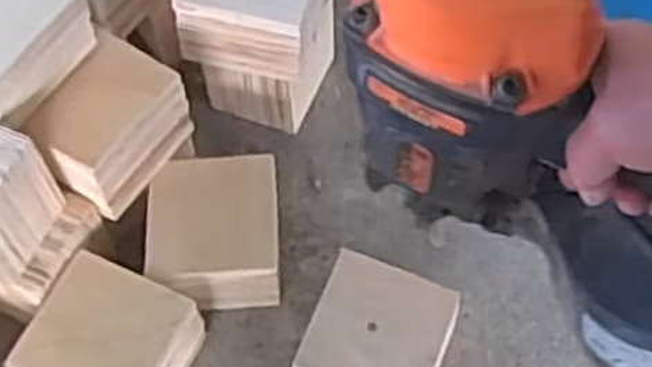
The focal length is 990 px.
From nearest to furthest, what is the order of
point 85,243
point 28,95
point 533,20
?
point 533,20 < point 28,95 < point 85,243

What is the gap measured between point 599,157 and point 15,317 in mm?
489

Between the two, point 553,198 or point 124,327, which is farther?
point 124,327

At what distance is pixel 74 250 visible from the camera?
2.382 feet

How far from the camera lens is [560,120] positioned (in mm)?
496

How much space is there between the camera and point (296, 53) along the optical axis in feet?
2.408

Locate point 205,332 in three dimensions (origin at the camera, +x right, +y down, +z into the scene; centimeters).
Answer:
(-9.0, 11.2, 76.1)

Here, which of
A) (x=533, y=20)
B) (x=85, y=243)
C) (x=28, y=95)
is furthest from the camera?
(x=85, y=243)

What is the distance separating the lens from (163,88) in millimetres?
705

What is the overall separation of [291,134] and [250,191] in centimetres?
11.9

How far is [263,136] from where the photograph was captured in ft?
2.812

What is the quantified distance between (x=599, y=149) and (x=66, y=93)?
1.246 feet

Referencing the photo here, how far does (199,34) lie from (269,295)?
0.669 ft

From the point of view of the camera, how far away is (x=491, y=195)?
59.0 cm

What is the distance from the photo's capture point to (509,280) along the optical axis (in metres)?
0.801

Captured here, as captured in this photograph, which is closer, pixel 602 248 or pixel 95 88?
pixel 602 248

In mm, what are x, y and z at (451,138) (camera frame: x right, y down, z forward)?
(62, -23, 493)

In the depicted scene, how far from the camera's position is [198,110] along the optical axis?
2.878 feet

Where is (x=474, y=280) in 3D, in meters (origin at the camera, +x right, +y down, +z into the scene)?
(0.120, 0.078, 0.800)

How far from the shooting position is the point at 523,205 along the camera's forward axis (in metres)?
0.610

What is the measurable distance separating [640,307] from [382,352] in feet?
0.671

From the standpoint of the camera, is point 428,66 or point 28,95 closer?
point 428,66

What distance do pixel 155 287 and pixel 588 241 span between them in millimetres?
308
